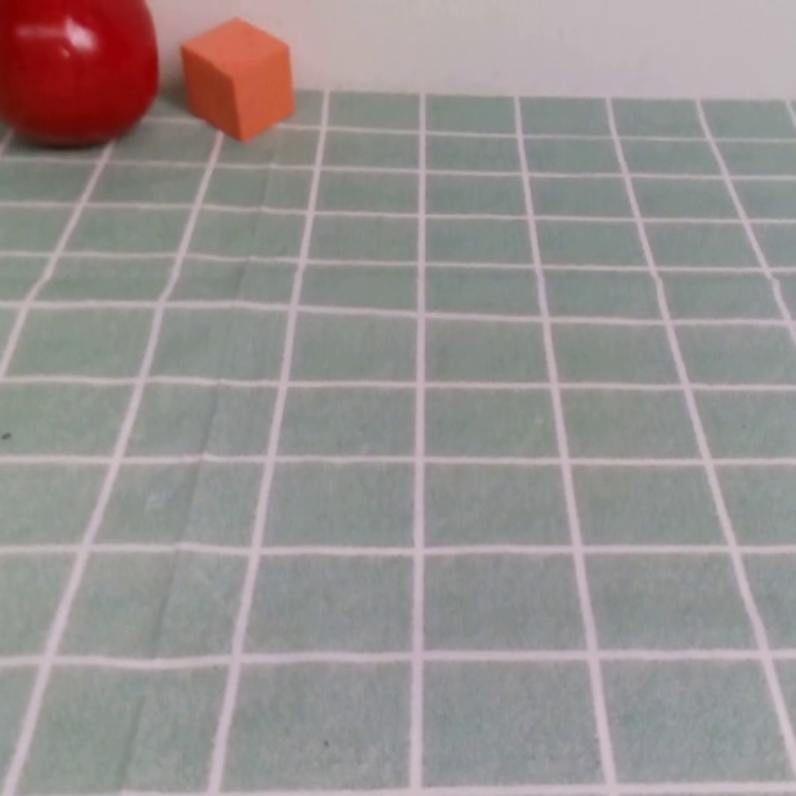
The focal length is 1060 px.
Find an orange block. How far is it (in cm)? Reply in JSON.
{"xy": [238, 65], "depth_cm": 49.0}
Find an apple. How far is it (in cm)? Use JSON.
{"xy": [65, 65], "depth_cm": 45.1}
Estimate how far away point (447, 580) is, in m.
0.317
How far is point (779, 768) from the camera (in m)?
0.280
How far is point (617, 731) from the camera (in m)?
0.283
